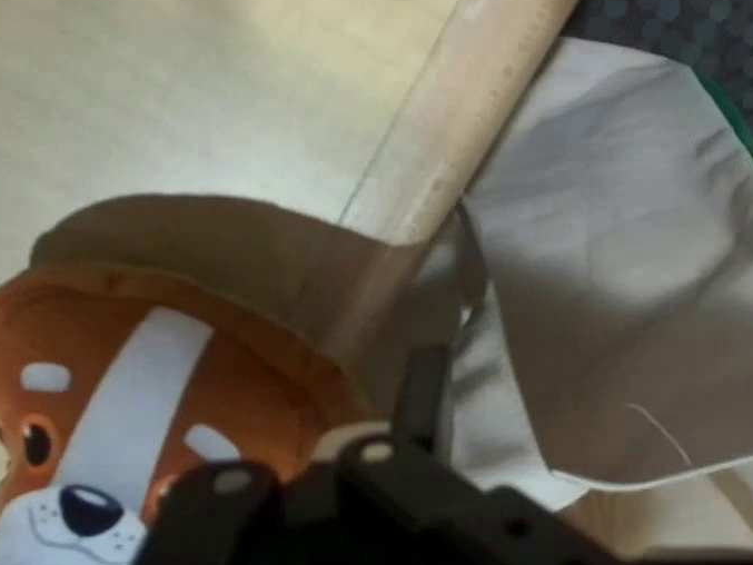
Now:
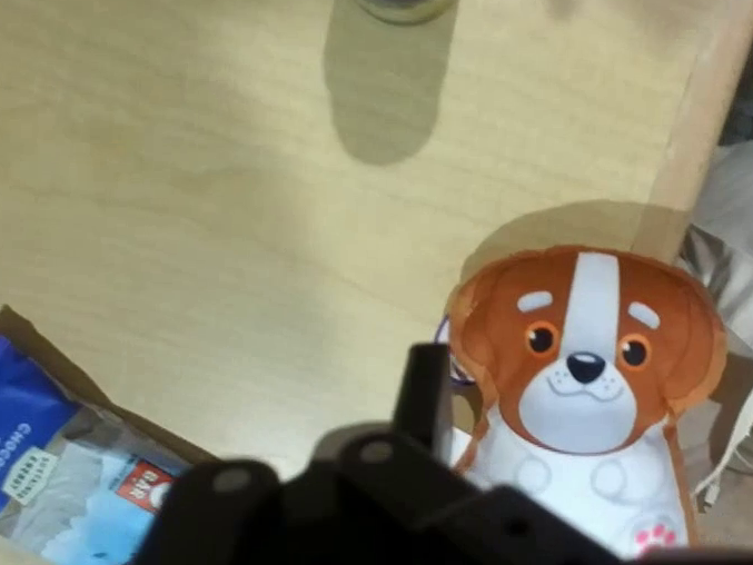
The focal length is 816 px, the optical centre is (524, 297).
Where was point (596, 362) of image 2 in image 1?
[109, 506]
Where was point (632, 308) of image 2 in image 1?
[192, 433]
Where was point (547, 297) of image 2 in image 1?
[64, 379]
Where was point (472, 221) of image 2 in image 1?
[48, 184]
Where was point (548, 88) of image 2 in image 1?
[190, 0]
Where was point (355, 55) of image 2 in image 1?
out of view
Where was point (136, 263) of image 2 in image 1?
out of view
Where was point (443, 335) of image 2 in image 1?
out of view
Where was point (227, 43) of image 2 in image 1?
out of view
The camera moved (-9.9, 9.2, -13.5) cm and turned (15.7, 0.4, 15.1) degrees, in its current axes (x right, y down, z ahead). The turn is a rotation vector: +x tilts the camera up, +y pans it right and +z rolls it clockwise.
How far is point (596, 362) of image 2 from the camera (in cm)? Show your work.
Same point in image 1: (109, 506)
Lens distortion: small
Corrected for the turn = (109, 506) rotated by (-15.7, -0.4, -15.1) degrees = (154, 892)
Parallax in y = 892 - 362 = 530 px
Pixels from centre = 892 - 297 = 595 px
Depth = (focal length * move down - pixels from centre * move ahead) / parallax = (816 * 9.2 - 595 * (-13.5)) / 530 = (7507.2 - (-8032.5)) / 530 = 15539.7 / 530 = 29.3 cm
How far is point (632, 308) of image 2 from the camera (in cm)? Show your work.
Same point in image 1: (192, 433)
Lens distortion: small
Corrected for the turn = (192, 433) rotated by (-15.7, -0.4, -15.1) degrees = (233, 775)
Parallax in y = 775 - 308 = 467 px
Pixels from centre = 775 - 297 = 478 px
Depth = (focal length * move down - pixels from centre * move ahead) / parallax = (816 * 9.2 - 478 * (-13.5)) / 467 = (7507.2 - (-6453)) / 467 = 13960.2 / 467 = 29.9 cm
